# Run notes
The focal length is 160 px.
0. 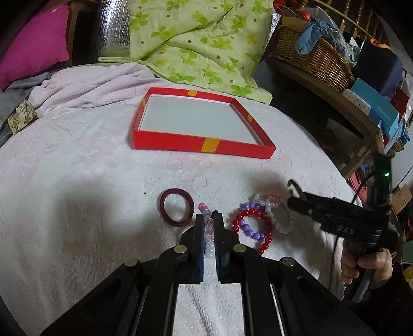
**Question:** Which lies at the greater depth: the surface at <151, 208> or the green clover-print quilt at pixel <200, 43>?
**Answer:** green clover-print quilt at pixel <200, 43>

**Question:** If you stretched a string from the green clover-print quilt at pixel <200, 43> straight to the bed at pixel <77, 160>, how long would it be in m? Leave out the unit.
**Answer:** 0.746

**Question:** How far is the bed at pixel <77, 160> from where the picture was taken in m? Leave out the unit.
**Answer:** 0.189

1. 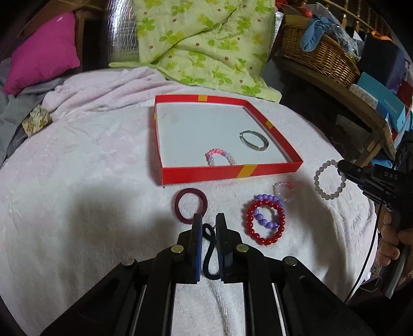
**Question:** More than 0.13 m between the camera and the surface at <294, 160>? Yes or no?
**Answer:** yes

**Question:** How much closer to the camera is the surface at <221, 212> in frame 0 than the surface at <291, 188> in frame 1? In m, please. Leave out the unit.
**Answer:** 0.051

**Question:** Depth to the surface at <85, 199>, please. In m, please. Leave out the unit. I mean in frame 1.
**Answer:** 0.170

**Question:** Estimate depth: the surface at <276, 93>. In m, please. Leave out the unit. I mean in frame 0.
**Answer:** 0.984

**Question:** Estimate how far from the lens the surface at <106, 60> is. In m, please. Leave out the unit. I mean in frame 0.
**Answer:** 0.399

